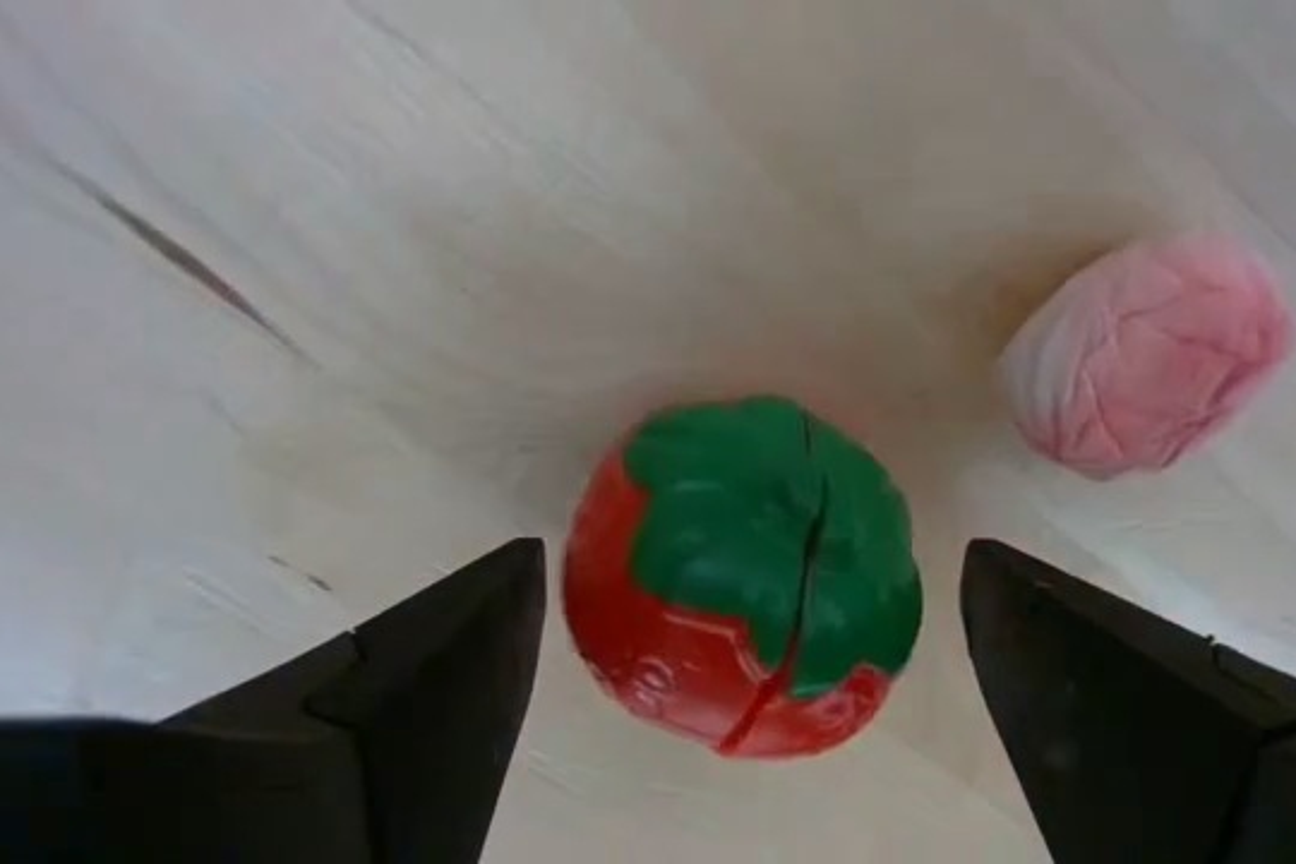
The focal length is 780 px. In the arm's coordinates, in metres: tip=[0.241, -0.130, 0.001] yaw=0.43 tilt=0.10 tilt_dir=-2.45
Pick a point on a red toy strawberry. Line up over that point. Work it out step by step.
Red toy strawberry: pixel (742, 586)
Going straight down, the gripper lands at: (760, 575)
Gap right in the picture ≈ -0.001 m
Gap up in the picture ≈ 0.016 m
Picture right, in the arm's axes = (cos(yaw), sin(yaw)) = (cos(0.43), sin(0.43)) = (0.909, 0.417)
Picture up, in the arm's axes = (-sin(yaw), cos(yaw)) = (-0.417, 0.909)
Move = gap right × picture right + gap up × picture up = -0.001 × (0.909, 0.417) + 0.016 × (-0.417, 0.909) = (-0.008, 0.014) m
New position = tip + move = (0.241, -0.130) + (-0.008, 0.014) = (0.233, -0.116) m
Length of the move = √((-0.008)² + 0.014²) = 0.016 m
Lined up before moving (within 0.02 m)? 0.016 < 0.02, so yes
